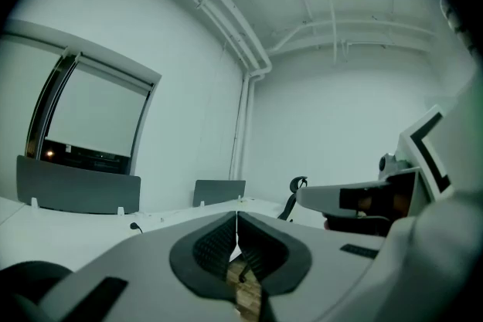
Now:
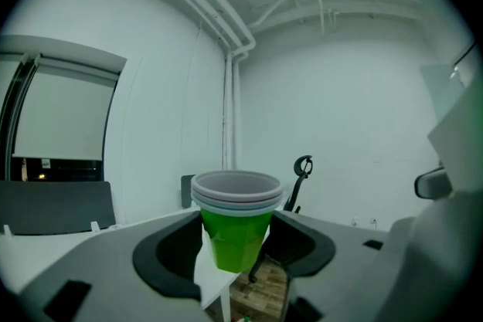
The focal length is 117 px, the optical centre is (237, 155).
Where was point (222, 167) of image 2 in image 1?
[229, 177]
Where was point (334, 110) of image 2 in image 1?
[335, 137]
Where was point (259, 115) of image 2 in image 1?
[267, 134]
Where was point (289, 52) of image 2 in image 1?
[301, 79]
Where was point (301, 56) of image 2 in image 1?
[311, 83]
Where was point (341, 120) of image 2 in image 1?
[341, 147]
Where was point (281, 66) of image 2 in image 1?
[293, 91]
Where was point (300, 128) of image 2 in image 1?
[302, 150]
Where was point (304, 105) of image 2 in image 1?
[308, 130]
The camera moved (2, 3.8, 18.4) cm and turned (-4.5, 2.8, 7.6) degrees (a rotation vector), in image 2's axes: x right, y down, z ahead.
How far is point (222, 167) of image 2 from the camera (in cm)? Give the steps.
Match in image 1: (229, 177)
Lens distortion: small
With the camera's turn undone = (229, 177) rotated by (4.5, -2.8, -7.6) degrees = (226, 169)
Parallax in x = 226 − 222 = 4 px, too small to triangulate
Depth by eye ≈ 134.0 cm
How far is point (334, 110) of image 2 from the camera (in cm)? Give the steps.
Match in image 1: (335, 137)
Lens distortion: too large to triangulate
Depth by eye ≈ 109.3 cm
